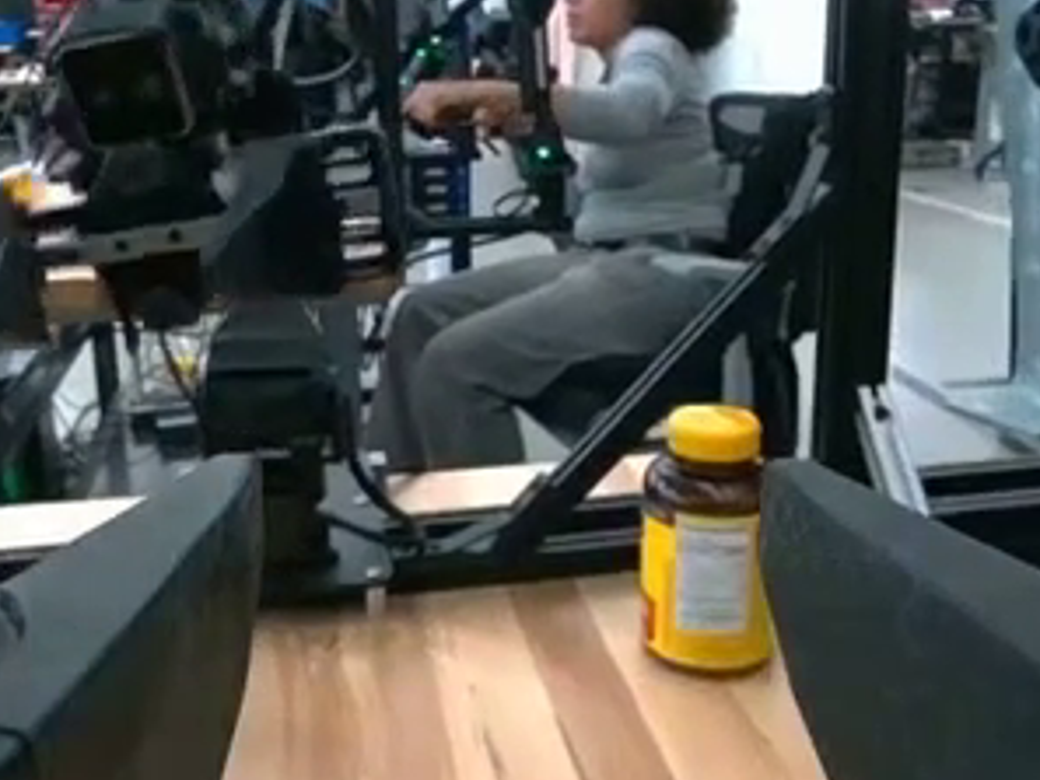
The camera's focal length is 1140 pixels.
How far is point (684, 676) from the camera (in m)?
0.604
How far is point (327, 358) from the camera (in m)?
0.662
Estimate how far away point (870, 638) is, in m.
0.085
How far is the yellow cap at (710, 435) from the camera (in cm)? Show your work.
True size ≈ 4.6 cm
Edges: (670, 435), (761, 435)
Apparent size = 761 − 670 = 91 px
Distance = focal length × true size / apparent size = 1140 × 4.6 / 91 = 57.6 cm
